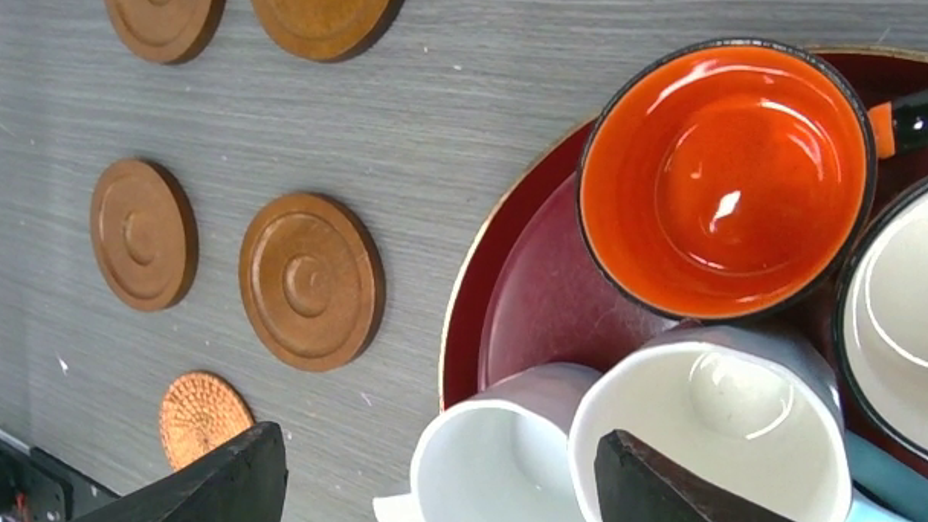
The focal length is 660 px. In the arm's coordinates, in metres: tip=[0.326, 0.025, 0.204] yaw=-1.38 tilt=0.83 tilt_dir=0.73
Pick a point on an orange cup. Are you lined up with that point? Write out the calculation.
Orange cup: at (737, 145)
Going straight down, the gripper lands at: (641, 331)
Error right in the picture ≈ 0.039 m
Error up in the picture ≈ 0.081 m
Picture right, in the arm's axes = (cos(yaw), sin(yaw)) = (cos(-1.38), sin(-1.38)) = (0.190, -0.982)
Picture up, in the arm's axes = (-sin(yaw), cos(yaw)) = (0.982, 0.190)
Move = error right * picture right + error up * picture up = 0.039 * (0.190, -0.982) + 0.081 * (0.982, 0.190) = (0.087, -0.023) m
New position = tip + move = (0.326, 0.025) + (0.087, -0.023) = (0.413, 0.002) m
Distance to move = sqrt(0.087^2 + (-0.023)^2) = 0.090 m
Lined up (within 0.02 m)? 0.090 >= 0.02, so no
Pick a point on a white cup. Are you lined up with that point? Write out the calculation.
White cup: at (490, 504)
Going straight down, the gripper lands at: (641, 331)
Error right in the picture ≈ -0.054 m
Error up in the picture ≈ -0.079 m
Picture right, in the arm's axes = (cos(yaw), sin(yaw)) = (cos(-1.38), sin(-1.38)) = (0.190, -0.982)
Picture up, in the arm's axes = (-sin(yaw), cos(yaw)) = (0.982, 0.190)
Move = error right * picture right + error up * picture up = -0.054 * (0.190, -0.982) + (-0.079) * (0.982, 0.190) = (-0.088, 0.038) m
New position = tip + move = (0.326, 0.025) + (-0.088, 0.038) = (0.238, 0.063) m
Distance to move = sqrt((-0.088)^2 + 0.038^2) = 0.096 m
Lined up (within 0.02 m)? 0.096 >= 0.02, so no
